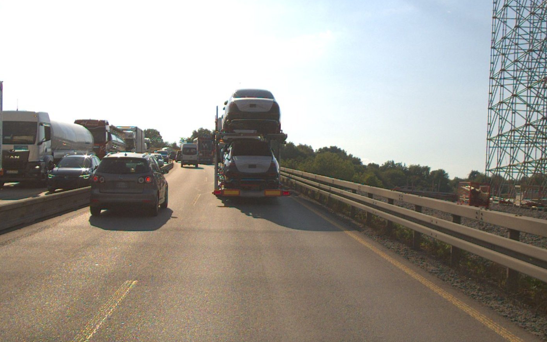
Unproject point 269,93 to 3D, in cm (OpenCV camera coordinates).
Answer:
(-11, -239, 2038)

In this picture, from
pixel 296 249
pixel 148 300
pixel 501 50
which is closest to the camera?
pixel 148 300

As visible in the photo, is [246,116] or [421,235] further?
[246,116]

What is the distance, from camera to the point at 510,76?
132ft

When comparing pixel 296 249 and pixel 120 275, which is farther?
pixel 296 249

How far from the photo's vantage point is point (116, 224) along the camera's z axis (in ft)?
46.8

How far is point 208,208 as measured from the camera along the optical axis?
18.9m

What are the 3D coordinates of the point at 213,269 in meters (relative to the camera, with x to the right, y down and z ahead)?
(-0.84, 1.31, 8.76)

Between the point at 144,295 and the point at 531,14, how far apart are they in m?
34.3

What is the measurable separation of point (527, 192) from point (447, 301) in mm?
30575

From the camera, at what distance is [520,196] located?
103 ft

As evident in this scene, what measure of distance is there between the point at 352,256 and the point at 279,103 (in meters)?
10.8

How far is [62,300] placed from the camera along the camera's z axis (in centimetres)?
670

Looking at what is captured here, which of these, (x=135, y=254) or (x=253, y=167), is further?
(x=253, y=167)

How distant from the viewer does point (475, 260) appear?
1019 cm

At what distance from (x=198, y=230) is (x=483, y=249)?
6.95m

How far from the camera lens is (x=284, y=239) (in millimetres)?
12134

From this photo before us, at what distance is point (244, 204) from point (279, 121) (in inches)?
114

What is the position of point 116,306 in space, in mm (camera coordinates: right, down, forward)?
(-1604, 1324, 6438)

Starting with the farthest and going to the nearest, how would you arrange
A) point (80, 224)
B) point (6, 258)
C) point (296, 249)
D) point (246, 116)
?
point (246, 116), point (80, 224), point (296, 249), point (6, 258)

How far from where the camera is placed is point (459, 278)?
8.47 metres

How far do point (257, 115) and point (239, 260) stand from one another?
35.2 ft

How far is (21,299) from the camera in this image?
6.58 metres
